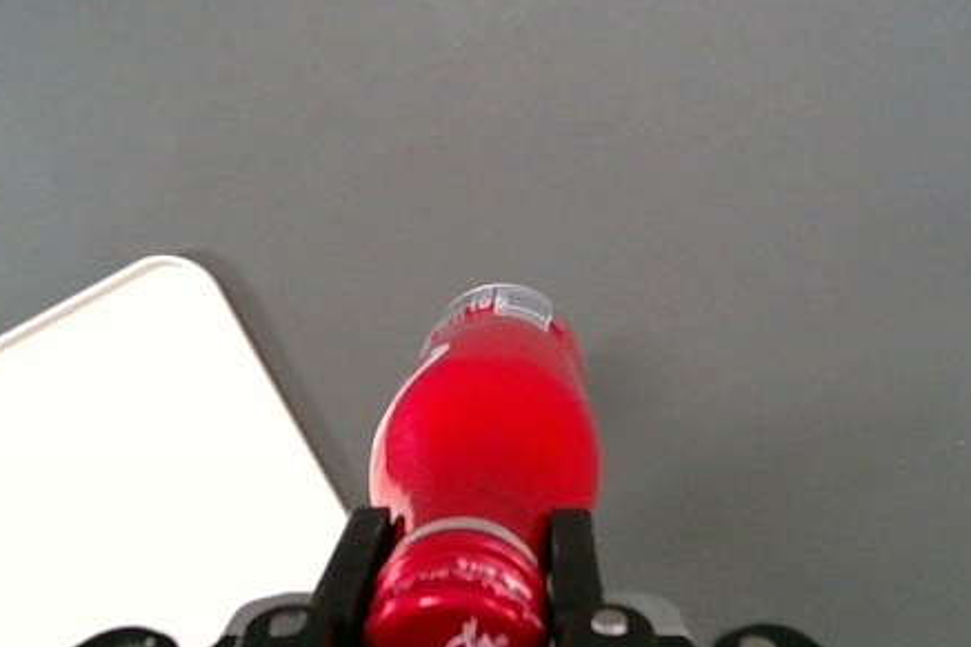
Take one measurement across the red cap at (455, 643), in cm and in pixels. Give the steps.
Actual size ≈ 2.5 cm
Endpoints: (365, 643), (545, 643)
Apparent size = 545 - 365 = 180 px
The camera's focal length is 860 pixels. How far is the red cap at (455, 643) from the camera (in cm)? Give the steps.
Depth = focal length · actual size / apparent size = 860 · 2.5 / 180 = 11.9 cm
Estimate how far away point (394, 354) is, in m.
0.523
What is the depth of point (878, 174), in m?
0.487
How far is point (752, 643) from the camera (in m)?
0.101
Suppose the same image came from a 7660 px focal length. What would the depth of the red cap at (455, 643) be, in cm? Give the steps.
Depth = focal length · actual size / apparent size = 7660 · 2.5 / 180 = 106.4 cm
